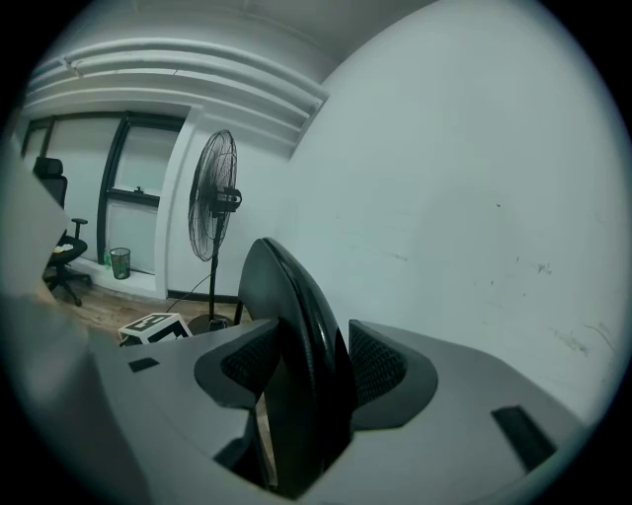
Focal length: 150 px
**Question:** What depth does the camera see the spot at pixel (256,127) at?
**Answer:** Approximately 1098 millimetres

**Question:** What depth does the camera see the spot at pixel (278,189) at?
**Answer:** Approximately 1330 millimetres

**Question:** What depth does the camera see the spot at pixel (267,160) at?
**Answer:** Approximately 1227 millimetres

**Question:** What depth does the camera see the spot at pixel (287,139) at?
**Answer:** Approximately 1252 millimetres

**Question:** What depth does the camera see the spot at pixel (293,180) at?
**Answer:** Approximately 1087 millimetres

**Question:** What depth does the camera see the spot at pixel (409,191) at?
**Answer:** Approximately 312 millimetres

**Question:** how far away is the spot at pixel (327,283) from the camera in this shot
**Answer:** Approximately 525 millimetres

